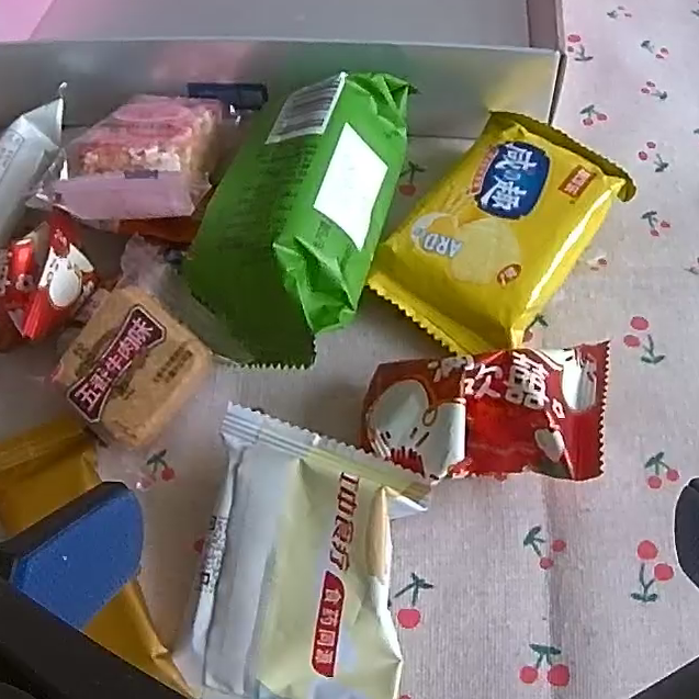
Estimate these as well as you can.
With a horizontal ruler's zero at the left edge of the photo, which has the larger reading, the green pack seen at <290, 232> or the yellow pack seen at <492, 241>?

The yellow pack.

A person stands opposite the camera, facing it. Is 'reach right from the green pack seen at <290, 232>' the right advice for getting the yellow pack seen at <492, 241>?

No.

